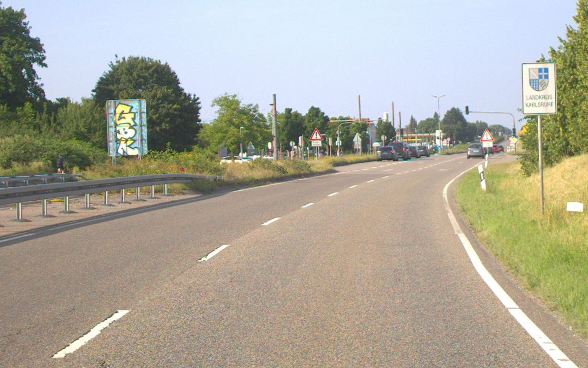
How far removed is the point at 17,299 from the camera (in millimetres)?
14501

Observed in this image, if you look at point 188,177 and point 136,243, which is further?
point 188,177

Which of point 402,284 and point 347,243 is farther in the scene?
point 347,243

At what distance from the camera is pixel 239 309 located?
13630mm

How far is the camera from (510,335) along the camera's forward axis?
11968 mm

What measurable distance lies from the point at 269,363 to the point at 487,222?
1783 cm

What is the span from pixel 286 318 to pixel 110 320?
5.09 ft

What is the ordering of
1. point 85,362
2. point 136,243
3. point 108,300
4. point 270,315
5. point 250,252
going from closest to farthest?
point 85,362
point 270,315
point 108,300
point 250,252
point 136,243

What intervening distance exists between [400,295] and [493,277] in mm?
2491

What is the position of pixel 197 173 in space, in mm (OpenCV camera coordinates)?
(-3056, -339, 46718)

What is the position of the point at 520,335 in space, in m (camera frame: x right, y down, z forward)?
(1.85, 1.23, 11.98)

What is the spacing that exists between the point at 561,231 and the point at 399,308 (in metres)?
7.40

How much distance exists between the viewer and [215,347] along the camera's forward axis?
440 inches

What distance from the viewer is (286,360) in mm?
10511

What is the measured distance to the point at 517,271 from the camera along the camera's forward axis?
17.9m

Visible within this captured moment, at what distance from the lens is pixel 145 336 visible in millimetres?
11696

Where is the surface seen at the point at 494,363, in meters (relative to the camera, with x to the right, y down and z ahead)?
(1.43, 1.27, 10.49)

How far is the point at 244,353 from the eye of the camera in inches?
427

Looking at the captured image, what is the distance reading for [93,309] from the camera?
44.4 feet

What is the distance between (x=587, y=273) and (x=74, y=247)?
8.47 m

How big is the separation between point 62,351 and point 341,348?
81.3 inches

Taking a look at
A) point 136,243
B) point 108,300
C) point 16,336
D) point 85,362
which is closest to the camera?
point 85,362

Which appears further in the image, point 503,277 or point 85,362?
point 503,277
